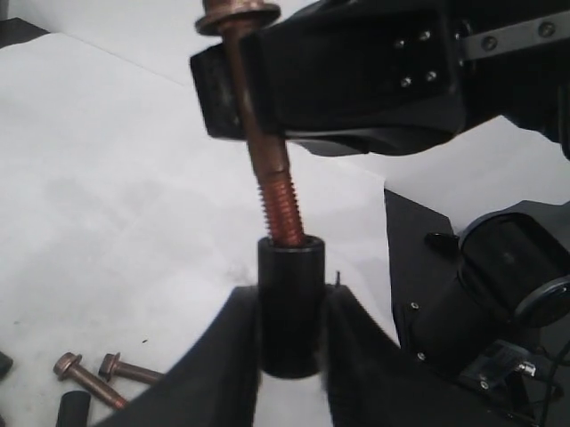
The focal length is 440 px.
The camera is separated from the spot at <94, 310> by 0.351 meters.
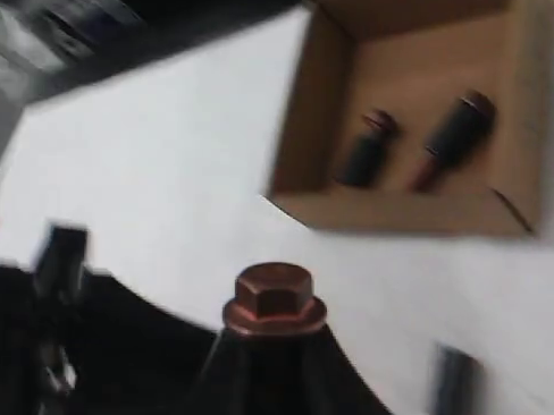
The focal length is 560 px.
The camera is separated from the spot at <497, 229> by 0.288 meters.
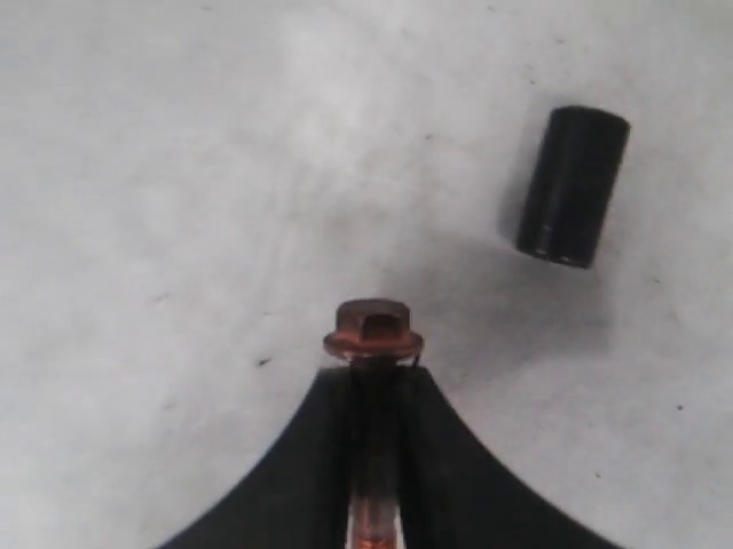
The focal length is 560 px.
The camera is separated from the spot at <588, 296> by 0.135 meters.
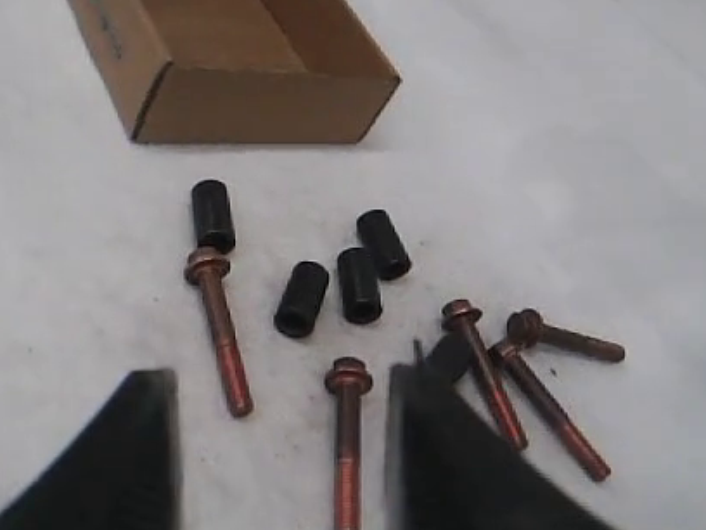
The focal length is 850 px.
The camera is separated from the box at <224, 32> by 0.501 meters.
